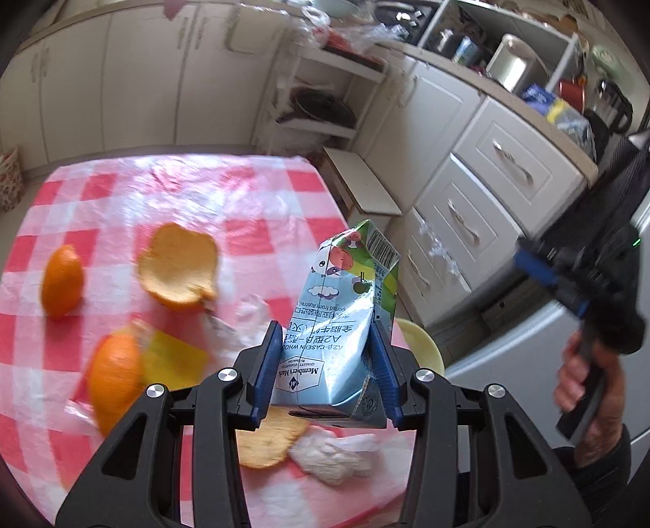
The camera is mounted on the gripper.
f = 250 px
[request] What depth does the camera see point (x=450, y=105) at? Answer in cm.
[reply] 57.2 centimeters.
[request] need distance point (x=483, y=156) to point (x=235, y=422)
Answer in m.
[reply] 0.726 meters.
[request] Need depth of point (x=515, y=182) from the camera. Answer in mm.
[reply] 455 millimeters.
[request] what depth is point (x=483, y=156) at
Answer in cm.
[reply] 52.2 centimeters.
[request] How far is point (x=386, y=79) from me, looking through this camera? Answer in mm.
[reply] 764 millimeters.
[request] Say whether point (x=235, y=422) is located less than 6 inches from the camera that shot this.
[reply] Yes.
